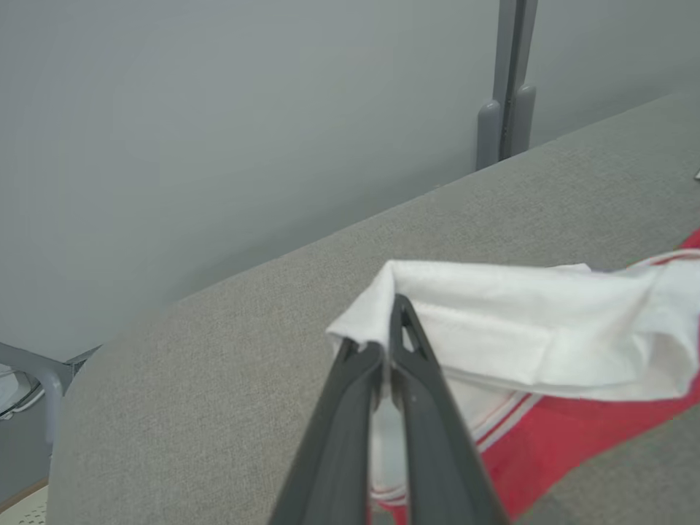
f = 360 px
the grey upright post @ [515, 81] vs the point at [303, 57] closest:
the point at [303, 57]
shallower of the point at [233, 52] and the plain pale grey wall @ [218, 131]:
the point at [233, 52]
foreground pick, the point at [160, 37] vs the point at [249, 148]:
the point at [160, 37]
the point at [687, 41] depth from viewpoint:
54.3cm
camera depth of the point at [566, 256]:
27.9cm
